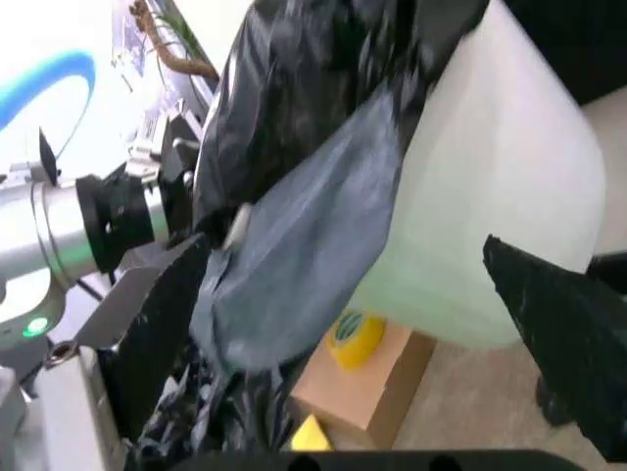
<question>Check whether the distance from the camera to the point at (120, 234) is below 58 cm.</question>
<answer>Yes</answer>
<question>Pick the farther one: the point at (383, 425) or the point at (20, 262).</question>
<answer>The point at (383, 425)</answer>
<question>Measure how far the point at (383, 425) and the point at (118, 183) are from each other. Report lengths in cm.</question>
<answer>47.3 cm</answer>
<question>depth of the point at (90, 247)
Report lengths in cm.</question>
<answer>25.7 cm</answer>
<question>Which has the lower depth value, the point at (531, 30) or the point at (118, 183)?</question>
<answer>The point at (118, 183)</answer>
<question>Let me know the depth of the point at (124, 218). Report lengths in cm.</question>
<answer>27.3 cm</answer>
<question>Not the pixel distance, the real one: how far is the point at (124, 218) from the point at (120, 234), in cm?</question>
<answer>1.1 cm</answer>
